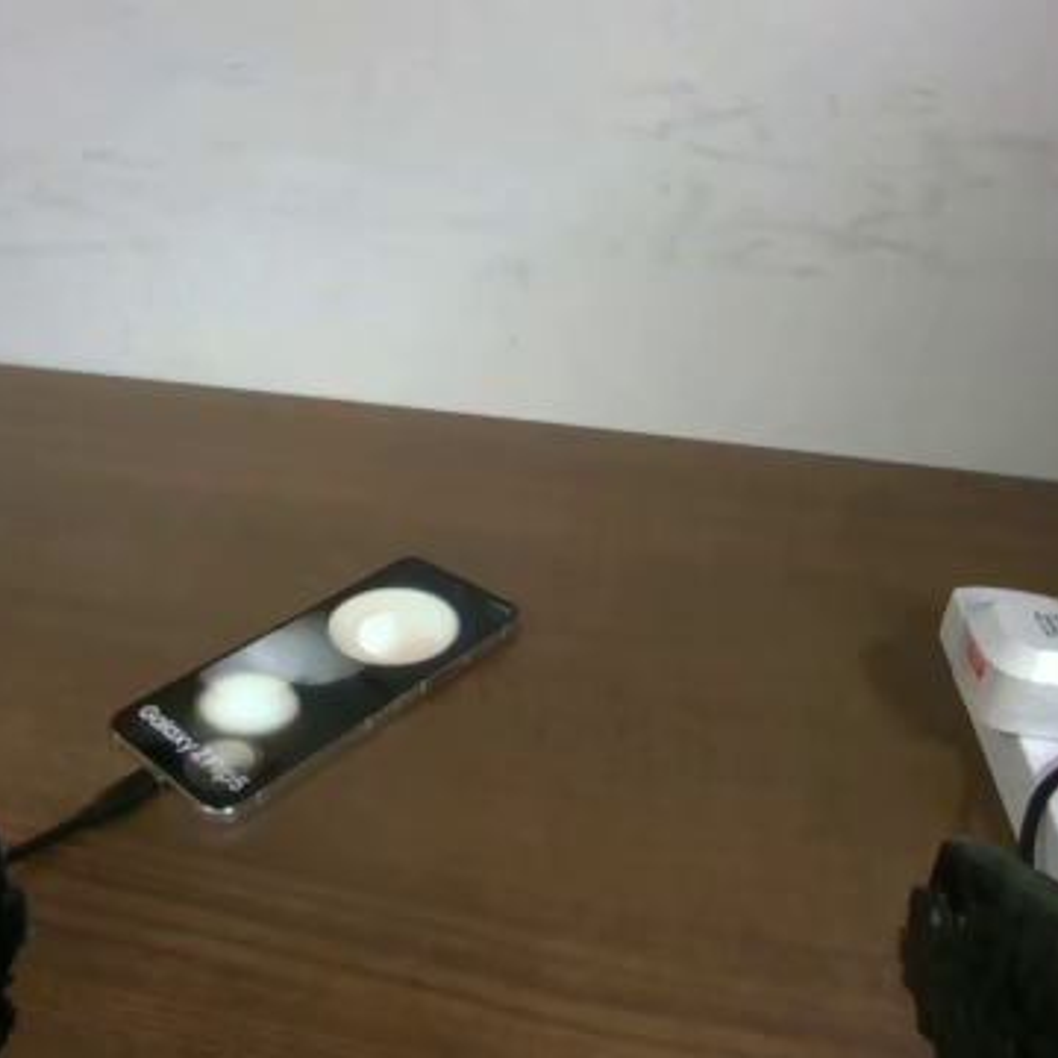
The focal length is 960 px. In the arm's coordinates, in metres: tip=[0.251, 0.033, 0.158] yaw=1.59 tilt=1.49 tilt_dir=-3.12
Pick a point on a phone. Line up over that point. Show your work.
Phone: pixel (321, 677)
Where the gripper would land: below the image
Gap right in the image ≈ -0.056 m
Gap up in the image ≈ 0.235 m
Image right, in the arm's axes = (cos(yaw), sin(yaw)) = (cos(1.59), sin(1.59)) = (-0.019, 1.000)
Image up, in the arm's axes = (-sin(yaw), cos(yaw)) = (-1.000, -0.019)
Move = gap right × image right + gap up × image up = -0.056 × (-0.019, 1.000) + 0.235 × (-1.000, -0.019) = (-0.234, -0.060) m
Goal = tip + move = (0.251, 0.033) + (-0.234, -0.060) = (0.017, -0.027) m
Length of the move = √((-0.234)² + (-0.060)²) = 0.242 m
Lined up to begin with (within 0.02 m)? 0.242 ≥ 0.02, so no
